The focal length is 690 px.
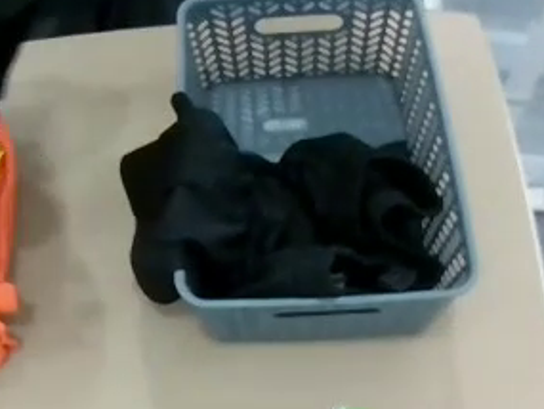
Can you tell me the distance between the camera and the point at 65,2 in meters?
0.91

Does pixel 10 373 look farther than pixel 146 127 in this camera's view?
No

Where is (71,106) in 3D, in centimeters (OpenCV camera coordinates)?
(-21.4, -10.9, 72.6)

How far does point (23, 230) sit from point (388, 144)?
1.209ft

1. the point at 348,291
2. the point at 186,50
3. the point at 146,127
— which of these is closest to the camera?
the point at 348,291

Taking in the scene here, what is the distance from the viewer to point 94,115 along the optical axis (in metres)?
0.72

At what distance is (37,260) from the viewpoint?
0.64 meters

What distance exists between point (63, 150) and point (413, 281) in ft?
1.23

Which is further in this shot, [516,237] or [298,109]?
[298,109]

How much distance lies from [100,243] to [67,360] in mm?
118

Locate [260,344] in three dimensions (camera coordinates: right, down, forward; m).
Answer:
(-0.009, 0.123, 0.602)

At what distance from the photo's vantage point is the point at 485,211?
66.3 centimetres

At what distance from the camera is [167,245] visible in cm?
50.1

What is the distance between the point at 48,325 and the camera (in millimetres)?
611

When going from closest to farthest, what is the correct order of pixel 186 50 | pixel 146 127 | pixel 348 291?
pixel 348 291
pixel 186 50
pixel 146 127

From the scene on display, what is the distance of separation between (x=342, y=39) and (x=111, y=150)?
0.26 m

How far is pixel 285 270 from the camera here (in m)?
0.49

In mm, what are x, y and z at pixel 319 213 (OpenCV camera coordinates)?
(40, 7, 581)

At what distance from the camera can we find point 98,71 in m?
0.75

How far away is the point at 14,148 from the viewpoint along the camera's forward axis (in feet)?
2.30

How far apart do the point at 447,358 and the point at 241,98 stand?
1.088 ft

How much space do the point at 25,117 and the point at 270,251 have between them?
347 millimetres

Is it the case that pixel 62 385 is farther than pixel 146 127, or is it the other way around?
pixel 146 127
